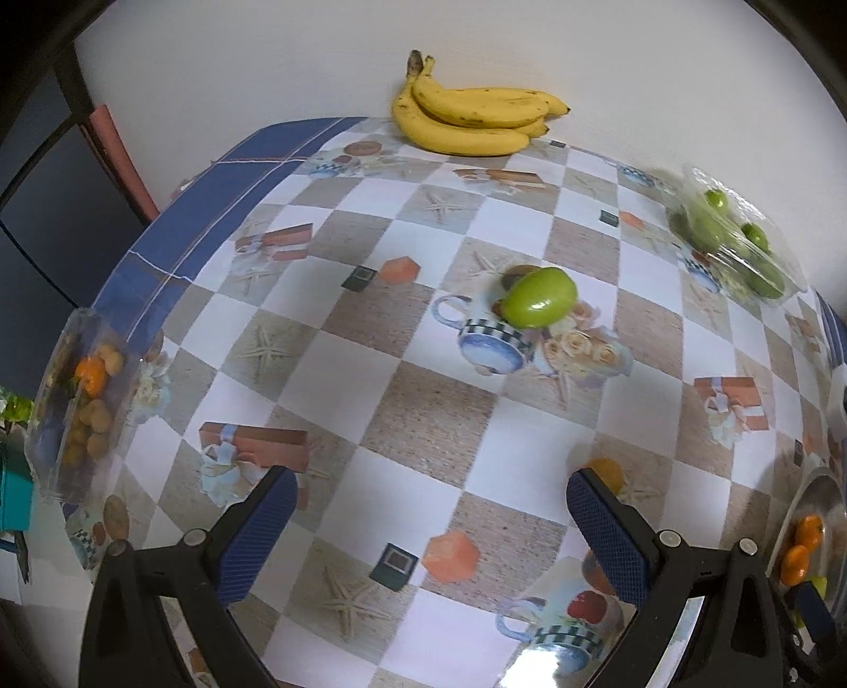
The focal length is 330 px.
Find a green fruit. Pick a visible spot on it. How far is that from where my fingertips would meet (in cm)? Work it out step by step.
Where the fingertips would meet: at (428, 457), depth ≈ 13.1 cm
Green fruit: at (542, 297), depth ≈ 19.0 cm
Ahead = object depth − fingertip depth = 19.0 − 13.1 = 5.9 cm
Right of the fingertips ≈ 7.1 cm
Down from the fingertips ≈ -8.2 cm
Total distance = √(ahead² + right² + down²) = √(5.9² + 7.1² + (-8.2)²) = 12.3 cm
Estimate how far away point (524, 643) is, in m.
0.13
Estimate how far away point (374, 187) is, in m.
0.29
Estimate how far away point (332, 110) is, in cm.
40.3
